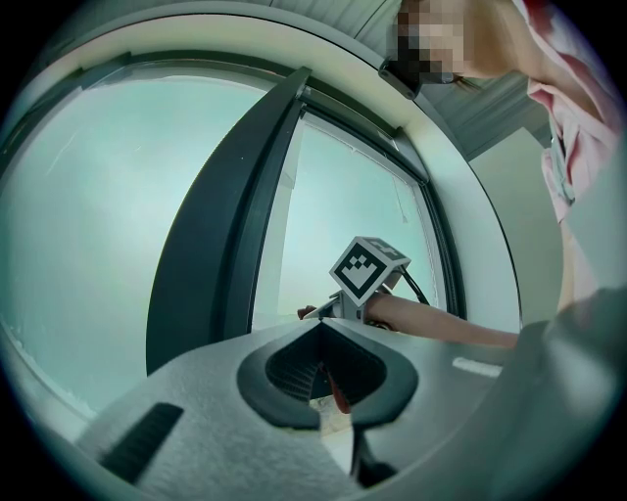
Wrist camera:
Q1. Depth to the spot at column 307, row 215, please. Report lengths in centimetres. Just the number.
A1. 37.8

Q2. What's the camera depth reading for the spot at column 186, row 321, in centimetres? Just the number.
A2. 12.1

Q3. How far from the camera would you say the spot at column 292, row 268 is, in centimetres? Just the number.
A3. 31.8

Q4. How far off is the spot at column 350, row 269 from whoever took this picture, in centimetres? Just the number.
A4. 18.1

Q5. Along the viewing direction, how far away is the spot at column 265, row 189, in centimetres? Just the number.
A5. 25.0

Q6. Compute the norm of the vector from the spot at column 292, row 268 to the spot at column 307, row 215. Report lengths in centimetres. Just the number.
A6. 14.5

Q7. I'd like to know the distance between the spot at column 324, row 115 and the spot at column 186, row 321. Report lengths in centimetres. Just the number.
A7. 72.9

